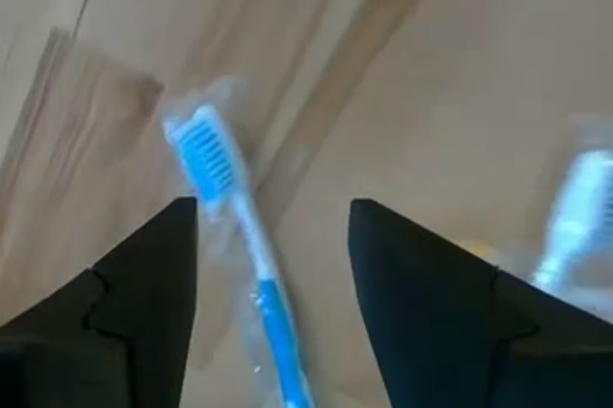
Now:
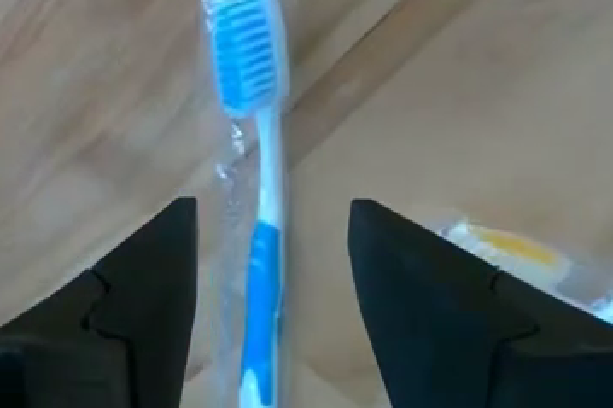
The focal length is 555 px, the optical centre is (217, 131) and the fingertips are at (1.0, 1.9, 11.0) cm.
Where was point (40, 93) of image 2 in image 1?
[77, 226]
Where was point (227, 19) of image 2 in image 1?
[190, 140]
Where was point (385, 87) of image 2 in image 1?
[318, 158]
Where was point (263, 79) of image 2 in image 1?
[226, 174]
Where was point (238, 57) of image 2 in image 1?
[204, 163]
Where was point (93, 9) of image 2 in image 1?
[100, 159]
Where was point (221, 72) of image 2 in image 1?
[195, 177]
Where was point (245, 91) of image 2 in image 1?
[215, 186]
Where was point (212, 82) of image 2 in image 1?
[192, 187]
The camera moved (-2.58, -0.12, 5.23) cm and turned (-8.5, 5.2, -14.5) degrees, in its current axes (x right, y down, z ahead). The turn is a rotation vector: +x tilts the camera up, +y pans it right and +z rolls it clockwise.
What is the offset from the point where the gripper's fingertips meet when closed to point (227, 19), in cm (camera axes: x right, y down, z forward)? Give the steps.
Match in image 1: (190, 140)
Lens distortion: small
Corrected for the turn = (190, 140) rotated by (8.5, -5.2, 14.5) degrees = (148, 44)
Parallax in x = 148 − 227 = -79 px
Pixels from centre = 148 − 217 = -69 px
Depth = (focal length × move right − pixels from centre × move ahead) / parallax = (555 × (-2.58) − (-69) × 5.23) / (-79) = (-1431.9 − (-360.87)) / (-79) = -1071.03 / (-79) = 13.6 cm
Right of the camera = (x − centre x) × depth / focal length = (227 − 217) × 13.6 / 555 = 0.2 cm
Down from the camera = (y − centre y) × depth / focal length = (19 − 131) × 13.6 / 555 = -2.7 cm
From the fingertips = (right, down, depth) − fingertips = (0.2, -2.7, 13.6) − (1.0, 1.9, 11.0) = (-0.8, -4.6, 2.6) cm
Between the fingers? no
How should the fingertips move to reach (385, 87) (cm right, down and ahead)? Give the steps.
Match in image 1: (318, 158)
Lens distortion: small
Corrected for the turn = (318, 158) rotated by (8.5, -5.2, 14.5) degrees = (268, 94)
Parallax in x = 268 − 385 = -117 px
Pixels from centre = 268 − 217 = 51 px
Depth = (focal length × move right − pixels from centre × move ahead) / parallax = (555 × (-2.58) − 51 × 5.23) / (-117) = (-1431.9 − 266.73) / (-117) = -1698.63 / (-117) = 14.5 cm
Right of the camera = (x − centre x) × depth / focal length = (385 − 217) × 14.5 / 555 = 4.4 cm
Down from the camera = (y − centre y) × depth / focal length = (87 − 131) × 14.5 / 555 = -1.1 cm
From the fingertips = (right, down, depth) − fingertips = (4.4, -1.1, 14.5) − (1.0, 1.9, 11.0) = (3.4, -3.0, 3.5) cm
Between the fingers? no
